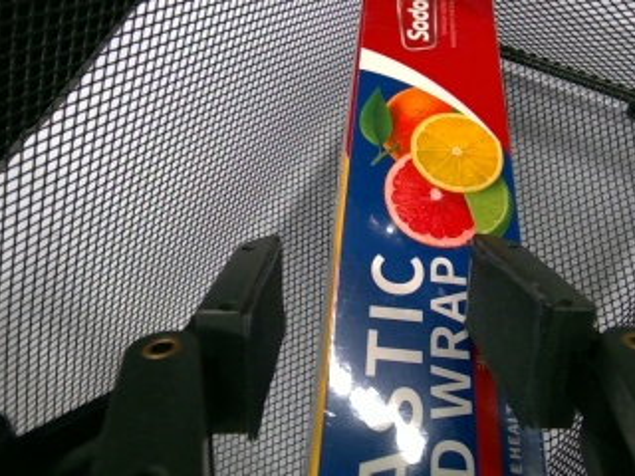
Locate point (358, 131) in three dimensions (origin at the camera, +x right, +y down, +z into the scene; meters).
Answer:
(0.012, -0.030, 0.123)

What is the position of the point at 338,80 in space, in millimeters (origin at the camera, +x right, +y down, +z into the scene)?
(13, -95, 260)

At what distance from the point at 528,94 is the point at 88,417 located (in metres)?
0.239

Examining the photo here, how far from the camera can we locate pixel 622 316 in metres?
0.182

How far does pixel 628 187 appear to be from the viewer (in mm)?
196

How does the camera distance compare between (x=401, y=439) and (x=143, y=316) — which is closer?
(x=401, y=439)

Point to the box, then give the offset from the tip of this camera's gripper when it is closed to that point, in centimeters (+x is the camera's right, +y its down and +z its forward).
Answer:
(427, 246), offset (1.1, -0.4, -1.3)

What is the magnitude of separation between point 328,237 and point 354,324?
0.142m

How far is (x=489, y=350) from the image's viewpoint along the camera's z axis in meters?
0.080

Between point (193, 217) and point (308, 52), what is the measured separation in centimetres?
12.5

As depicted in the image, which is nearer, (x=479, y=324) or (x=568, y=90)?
(x=479, y=324)

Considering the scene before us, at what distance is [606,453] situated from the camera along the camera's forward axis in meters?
0.058

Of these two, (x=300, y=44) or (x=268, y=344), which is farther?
(x=300, y=44)

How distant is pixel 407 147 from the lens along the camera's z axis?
12.0 centimetres

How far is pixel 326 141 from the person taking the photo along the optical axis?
0.250 m

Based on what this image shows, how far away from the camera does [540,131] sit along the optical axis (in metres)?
0.216

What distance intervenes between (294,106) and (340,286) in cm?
19.3

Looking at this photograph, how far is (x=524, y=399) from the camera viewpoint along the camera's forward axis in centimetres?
6.9
